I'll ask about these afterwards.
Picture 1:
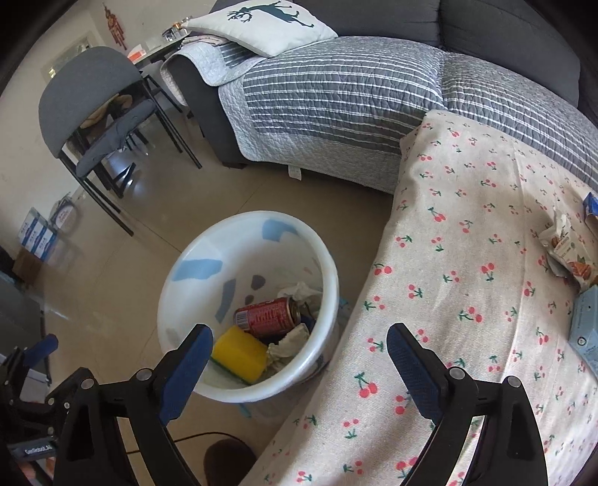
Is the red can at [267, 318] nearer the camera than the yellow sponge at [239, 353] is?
Nope.
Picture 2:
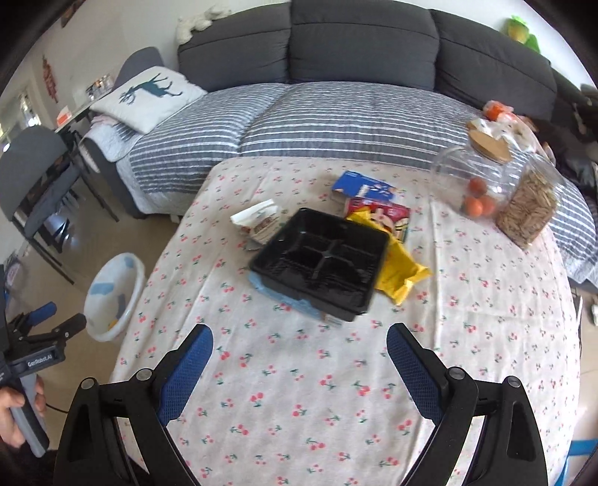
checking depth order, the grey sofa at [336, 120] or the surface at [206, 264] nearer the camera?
The closer one is the surface at [206, 264].
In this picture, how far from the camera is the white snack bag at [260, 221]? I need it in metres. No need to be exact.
The camera is 0.32 meters from the white snack bag at [260, 221].
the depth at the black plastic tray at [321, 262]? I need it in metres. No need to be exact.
Looks like 0.22 meters.
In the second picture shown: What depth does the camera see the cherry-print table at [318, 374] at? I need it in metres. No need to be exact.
The cherry-print table at [318, 374] sits about 0.22 meters away.
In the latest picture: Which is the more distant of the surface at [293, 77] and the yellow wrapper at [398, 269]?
The surface at [293, 77] is further away.
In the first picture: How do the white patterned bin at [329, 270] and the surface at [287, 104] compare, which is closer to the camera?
Pretty sure it's the white patterned bin at [329, 270].
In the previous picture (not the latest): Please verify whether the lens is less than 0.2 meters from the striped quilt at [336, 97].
Nope.
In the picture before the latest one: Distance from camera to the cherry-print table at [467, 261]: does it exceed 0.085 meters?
Yep.
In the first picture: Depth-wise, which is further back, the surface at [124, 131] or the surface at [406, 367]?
It would be the surface at [124, 131].
